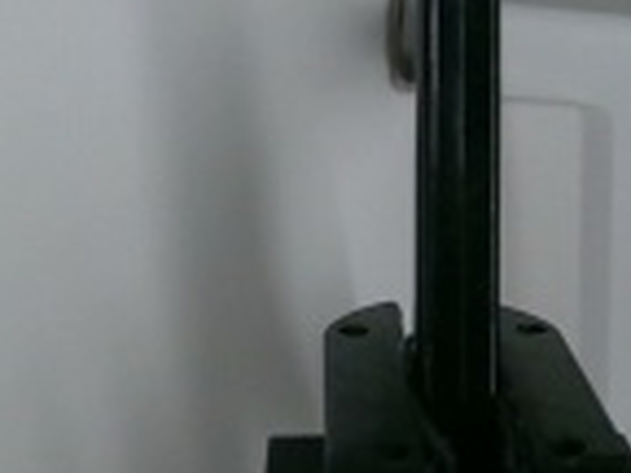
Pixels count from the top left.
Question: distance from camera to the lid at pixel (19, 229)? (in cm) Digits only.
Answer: 25.7

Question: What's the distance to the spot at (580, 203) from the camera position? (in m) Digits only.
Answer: 0.290

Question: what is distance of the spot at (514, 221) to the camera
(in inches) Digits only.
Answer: 11.2

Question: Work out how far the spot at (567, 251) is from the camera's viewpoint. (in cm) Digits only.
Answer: 28.8

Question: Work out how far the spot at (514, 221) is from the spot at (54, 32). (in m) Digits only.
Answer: 0.140

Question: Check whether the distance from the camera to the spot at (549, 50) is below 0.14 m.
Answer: No

